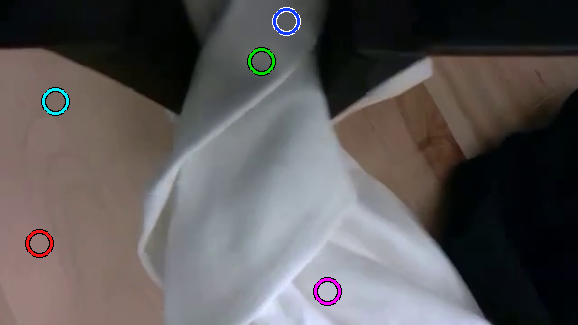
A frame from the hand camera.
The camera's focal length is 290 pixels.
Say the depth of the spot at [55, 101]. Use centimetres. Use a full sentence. Along the camera's viewing axis, the spot at [55, 101] is 11.6 cm out.
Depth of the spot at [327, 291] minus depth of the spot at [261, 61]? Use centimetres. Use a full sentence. Measured from the camera, the spot at [327, 291] sits behind the spot at [261, 61] by 2.1 cm.
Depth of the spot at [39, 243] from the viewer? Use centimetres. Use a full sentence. From the viewpoint of this photo, the spot at [39, 243] is 11.2 cm away.
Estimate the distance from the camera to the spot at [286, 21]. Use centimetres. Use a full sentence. The distance between the camera and the spot at [286, 21] comes out to 8.1 cm.
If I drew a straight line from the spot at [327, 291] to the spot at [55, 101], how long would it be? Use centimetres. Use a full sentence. The spot at [327, 291] and the spot at [55, 101] sit about 12.8 cm from each other.
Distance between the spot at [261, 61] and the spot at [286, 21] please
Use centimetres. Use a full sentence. Going straight from the spot at [261, 61] to the spot at [286, 21] covers 1.4 cm.
